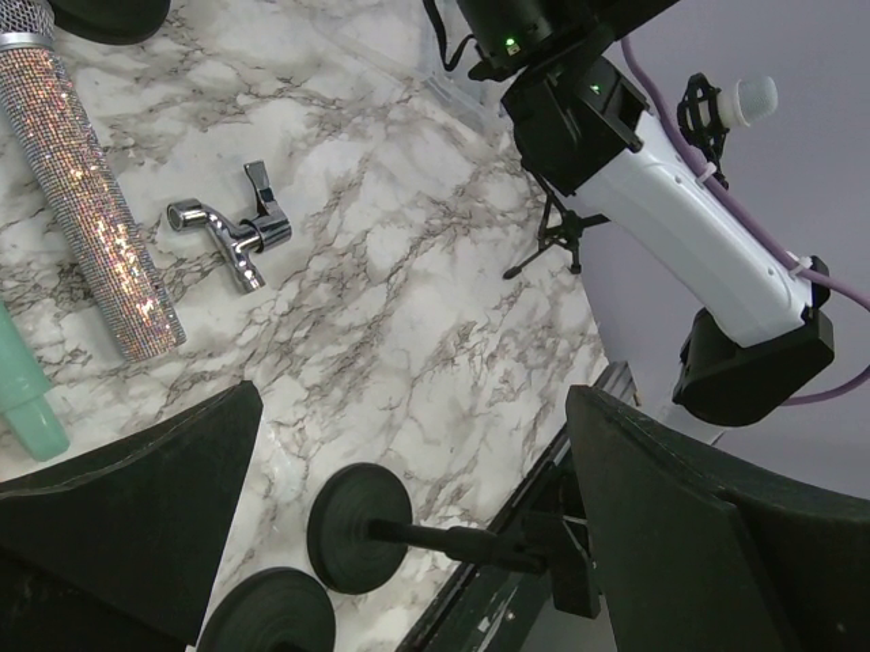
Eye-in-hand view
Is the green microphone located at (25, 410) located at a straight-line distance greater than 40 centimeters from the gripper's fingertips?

No

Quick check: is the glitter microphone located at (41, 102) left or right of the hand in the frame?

Left

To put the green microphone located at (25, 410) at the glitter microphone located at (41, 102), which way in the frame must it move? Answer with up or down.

Up

